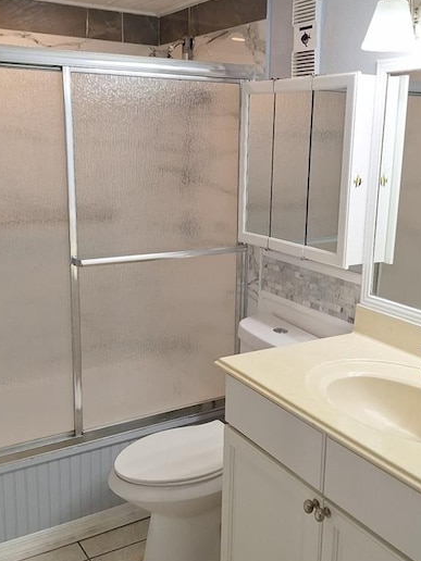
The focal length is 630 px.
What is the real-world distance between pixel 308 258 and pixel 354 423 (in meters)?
0.79

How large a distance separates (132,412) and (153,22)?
1.85m

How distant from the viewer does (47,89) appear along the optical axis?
202cm

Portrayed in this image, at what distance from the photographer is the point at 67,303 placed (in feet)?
7.25

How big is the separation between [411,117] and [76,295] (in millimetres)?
1250

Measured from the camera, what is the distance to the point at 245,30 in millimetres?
2393

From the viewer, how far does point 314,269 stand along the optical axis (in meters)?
2.23

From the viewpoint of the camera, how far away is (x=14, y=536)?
2272mm

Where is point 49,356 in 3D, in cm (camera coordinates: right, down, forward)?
(-56, 26, 221)

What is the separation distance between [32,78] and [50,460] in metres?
1.33

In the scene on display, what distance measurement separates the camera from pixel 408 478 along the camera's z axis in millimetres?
1200

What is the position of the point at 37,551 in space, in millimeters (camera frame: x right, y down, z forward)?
(-621, 974, 2295)

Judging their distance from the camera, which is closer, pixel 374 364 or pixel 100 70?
pixel 374 364

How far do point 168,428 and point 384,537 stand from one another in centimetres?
136

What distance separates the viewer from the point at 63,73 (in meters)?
2.03

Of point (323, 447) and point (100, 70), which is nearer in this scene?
point (323, 447)

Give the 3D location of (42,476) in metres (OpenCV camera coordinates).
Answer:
(-0.60, 0.71, 2.29)

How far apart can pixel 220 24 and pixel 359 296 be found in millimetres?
1286

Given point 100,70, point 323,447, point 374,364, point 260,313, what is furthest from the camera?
point 260,313

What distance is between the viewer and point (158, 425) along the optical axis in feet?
8.26

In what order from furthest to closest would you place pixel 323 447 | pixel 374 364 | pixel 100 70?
pixel 100 70
pixel 374 364
pixel 323 447

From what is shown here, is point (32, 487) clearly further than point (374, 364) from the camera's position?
Yes

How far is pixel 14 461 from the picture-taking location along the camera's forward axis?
221cm
